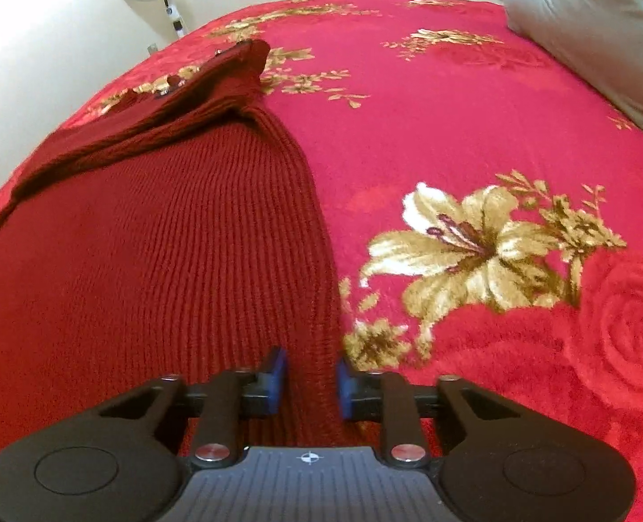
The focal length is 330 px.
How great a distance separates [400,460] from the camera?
54 mm

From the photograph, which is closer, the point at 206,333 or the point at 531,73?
the point at 206,333

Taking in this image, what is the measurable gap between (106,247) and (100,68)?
74.34 inches

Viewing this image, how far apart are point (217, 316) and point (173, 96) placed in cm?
30.6

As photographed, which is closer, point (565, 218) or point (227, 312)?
point (227, 312)

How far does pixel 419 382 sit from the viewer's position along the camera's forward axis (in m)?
0.156

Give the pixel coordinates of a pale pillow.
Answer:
(594,38)

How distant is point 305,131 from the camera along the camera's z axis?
0.320 m

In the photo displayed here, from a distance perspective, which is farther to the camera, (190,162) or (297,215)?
(190,162)

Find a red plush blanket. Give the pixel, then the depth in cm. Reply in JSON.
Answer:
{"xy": [469, 113], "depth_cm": 32.2}

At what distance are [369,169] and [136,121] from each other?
0.296 meters

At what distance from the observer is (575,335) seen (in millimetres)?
155

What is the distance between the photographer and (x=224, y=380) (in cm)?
8.9

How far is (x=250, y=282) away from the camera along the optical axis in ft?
0.634

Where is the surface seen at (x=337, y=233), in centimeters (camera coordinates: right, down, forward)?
(1.1, -1.8, 22.5)

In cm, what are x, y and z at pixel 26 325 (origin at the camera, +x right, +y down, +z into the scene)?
(-23.3, 4.7, 18.2)

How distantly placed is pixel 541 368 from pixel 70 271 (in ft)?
1.123

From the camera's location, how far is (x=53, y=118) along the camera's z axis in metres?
1.155

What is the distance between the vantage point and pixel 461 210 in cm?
22.6
